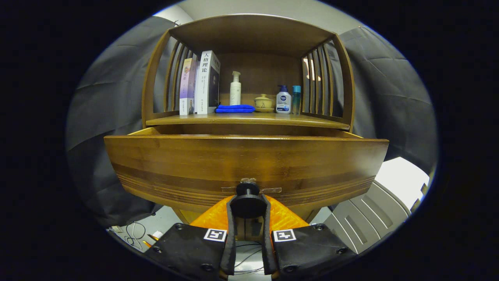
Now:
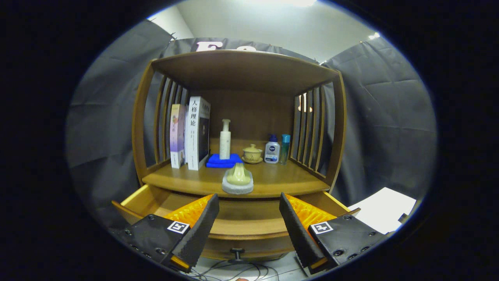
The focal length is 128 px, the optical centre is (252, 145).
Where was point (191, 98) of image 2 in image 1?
[203, 52]
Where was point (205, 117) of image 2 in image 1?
[215, 70]
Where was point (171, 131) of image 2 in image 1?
[182, 82]
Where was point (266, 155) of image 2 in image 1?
[278, 105]
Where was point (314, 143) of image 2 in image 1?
[325, 92]
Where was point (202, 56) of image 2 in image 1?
[214, 20]
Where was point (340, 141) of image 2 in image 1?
[347, 79]
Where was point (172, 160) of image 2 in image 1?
[181, 107]
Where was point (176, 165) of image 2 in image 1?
[184, 112]
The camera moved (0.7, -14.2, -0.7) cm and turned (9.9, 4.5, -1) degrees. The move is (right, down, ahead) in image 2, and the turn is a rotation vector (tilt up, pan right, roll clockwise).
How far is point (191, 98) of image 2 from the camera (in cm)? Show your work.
Match in image 1: (203, 52)
Lens distortion: too large to triangulate
Estimated depth ≈ 34.9 cm
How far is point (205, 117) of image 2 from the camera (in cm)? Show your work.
Match in image 1: (215, 70)
Lens distortion: too large to triangulate
Estimated depth ≈ 44.5 cm
